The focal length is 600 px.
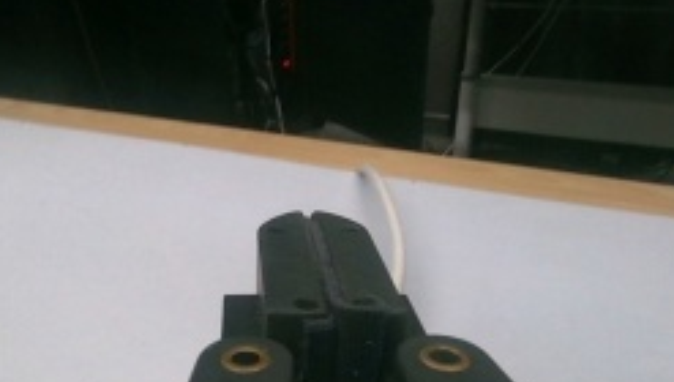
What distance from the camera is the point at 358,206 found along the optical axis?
16.27 inches

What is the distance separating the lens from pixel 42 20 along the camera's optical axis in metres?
1.30

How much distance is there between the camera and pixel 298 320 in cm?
7.5

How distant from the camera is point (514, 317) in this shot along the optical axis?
1.010 feet

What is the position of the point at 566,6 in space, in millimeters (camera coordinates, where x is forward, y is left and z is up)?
(1979, -687, 561)

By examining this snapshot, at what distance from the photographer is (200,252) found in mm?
351

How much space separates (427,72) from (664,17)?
668mm

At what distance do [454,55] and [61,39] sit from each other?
1.19 meters

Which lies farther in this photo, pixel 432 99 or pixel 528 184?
pixel 432 99

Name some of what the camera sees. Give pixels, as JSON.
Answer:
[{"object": "cable", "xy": [394, 216]}]

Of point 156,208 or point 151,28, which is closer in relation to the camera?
point 156,208

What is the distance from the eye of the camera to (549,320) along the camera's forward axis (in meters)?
0.31

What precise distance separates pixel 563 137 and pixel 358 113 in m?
0.63

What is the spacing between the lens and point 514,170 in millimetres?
507

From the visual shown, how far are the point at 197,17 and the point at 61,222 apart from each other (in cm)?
141.1

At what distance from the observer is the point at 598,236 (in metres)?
0.38

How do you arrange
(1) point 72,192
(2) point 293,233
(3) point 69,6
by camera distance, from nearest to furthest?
(2) point 293,233 < (1) point 72,192 < (3) point 69,6

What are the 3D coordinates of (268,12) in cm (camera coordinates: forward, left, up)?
(207.8, 24.3, 61.8)
